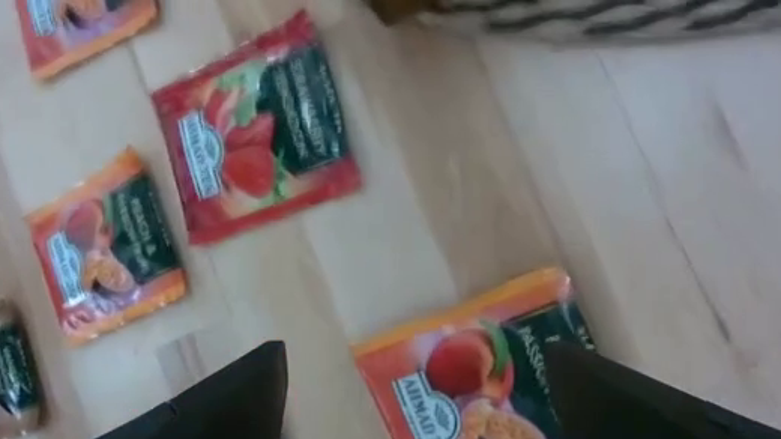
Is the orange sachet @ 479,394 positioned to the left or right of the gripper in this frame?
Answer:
right
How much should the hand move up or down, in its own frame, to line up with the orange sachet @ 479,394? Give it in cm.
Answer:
down by 3.6
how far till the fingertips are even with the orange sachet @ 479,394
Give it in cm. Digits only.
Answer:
3.8
